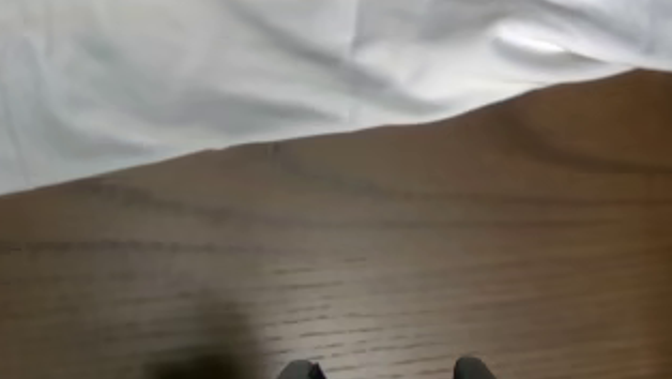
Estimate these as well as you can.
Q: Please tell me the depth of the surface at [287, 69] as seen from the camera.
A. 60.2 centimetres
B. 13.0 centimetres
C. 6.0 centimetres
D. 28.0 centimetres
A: D
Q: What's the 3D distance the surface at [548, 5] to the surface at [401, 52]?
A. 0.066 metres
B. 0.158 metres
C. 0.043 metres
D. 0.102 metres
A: A
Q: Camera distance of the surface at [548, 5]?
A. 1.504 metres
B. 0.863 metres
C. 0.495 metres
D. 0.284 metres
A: D
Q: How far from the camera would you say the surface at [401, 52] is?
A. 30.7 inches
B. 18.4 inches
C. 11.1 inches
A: C
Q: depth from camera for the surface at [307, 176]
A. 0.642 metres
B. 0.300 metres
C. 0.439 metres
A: B
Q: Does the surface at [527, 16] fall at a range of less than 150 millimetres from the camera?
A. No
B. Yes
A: A
